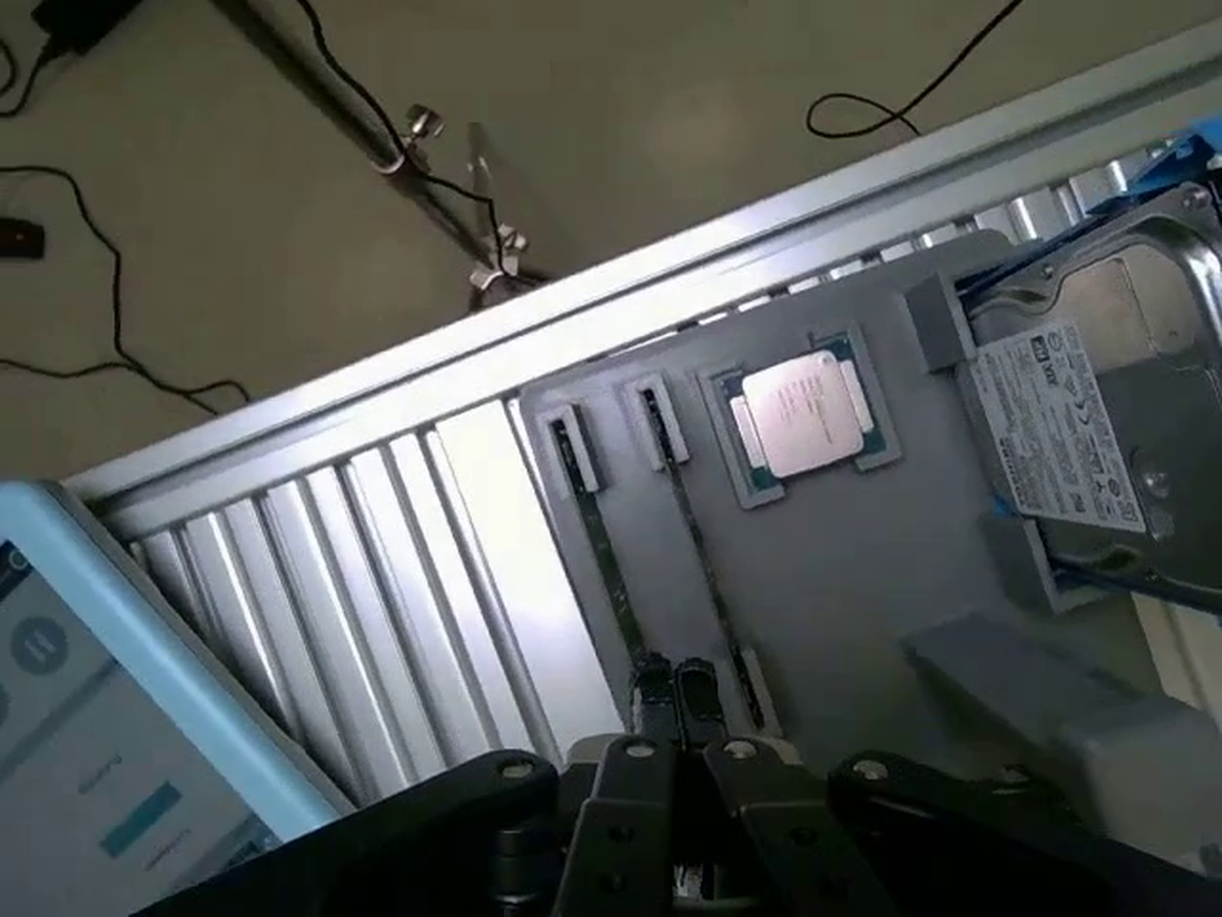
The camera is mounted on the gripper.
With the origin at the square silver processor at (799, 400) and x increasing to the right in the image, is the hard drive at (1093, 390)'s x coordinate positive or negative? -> positive
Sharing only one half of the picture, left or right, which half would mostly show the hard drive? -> right
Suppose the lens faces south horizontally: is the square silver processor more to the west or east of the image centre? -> west
